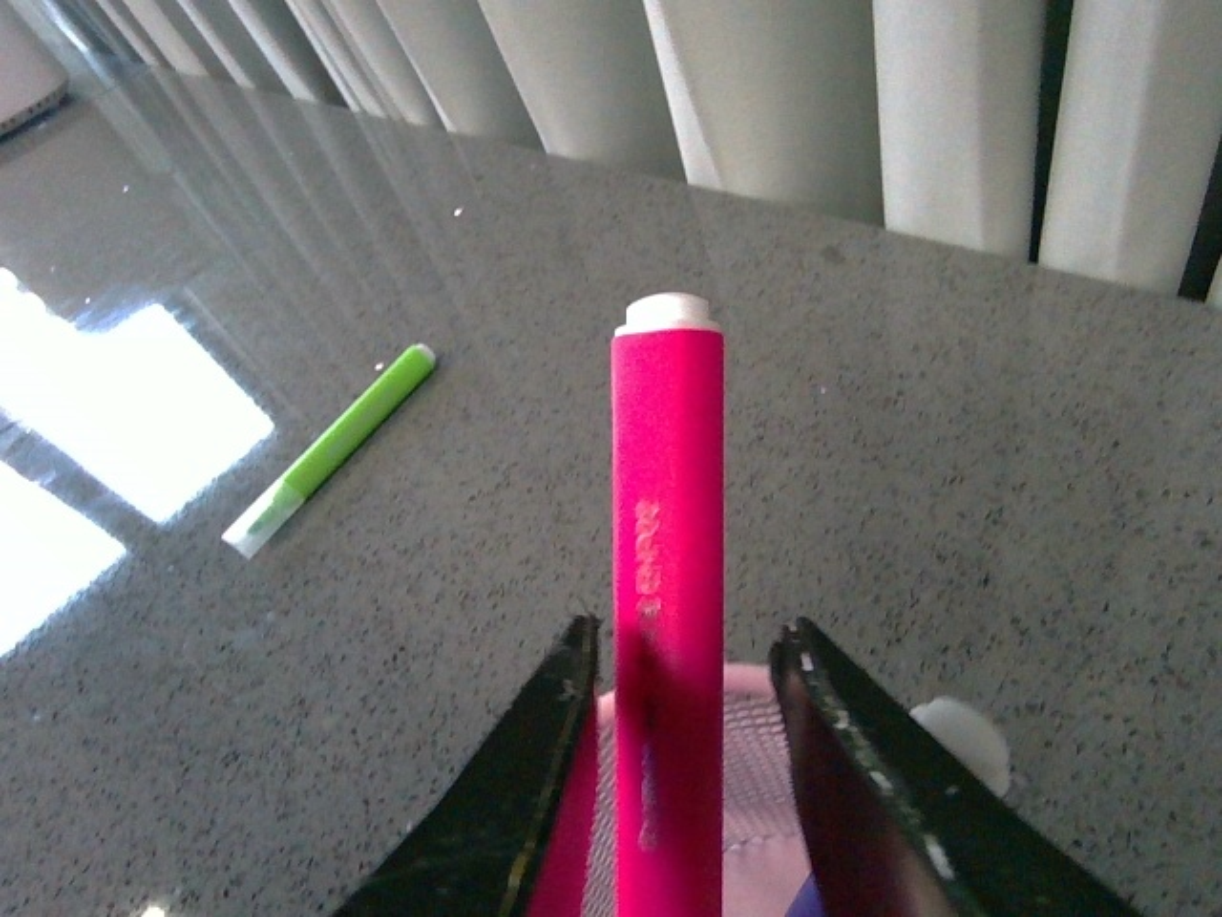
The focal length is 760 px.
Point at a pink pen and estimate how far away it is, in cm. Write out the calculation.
Pixel: (669, 352)
Edge pixels: (615, 604), (722, 604)
Size in pixels = 722 − 615 = 107 px
Real size ≈ 1.4 cm
Depth = focal length × real size ÷ size in pixels = 760 × 1.4 ÷ 107 = 9.9 cm
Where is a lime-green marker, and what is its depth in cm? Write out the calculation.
Pixel: (409, 371)
Edge pixels: (236, 546), (430, 351)
Size in pixels = √((430 − 236)² + (546 − 351)²) = 275 px
Real size ≈ 12.8 cm
Depth = focal length × real size ÷ size in pixels = 760 × 12.8 ÷ 275 = 35.4 cm
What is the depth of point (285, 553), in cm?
33.6
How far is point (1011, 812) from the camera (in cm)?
6.4
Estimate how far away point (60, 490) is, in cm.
43.6
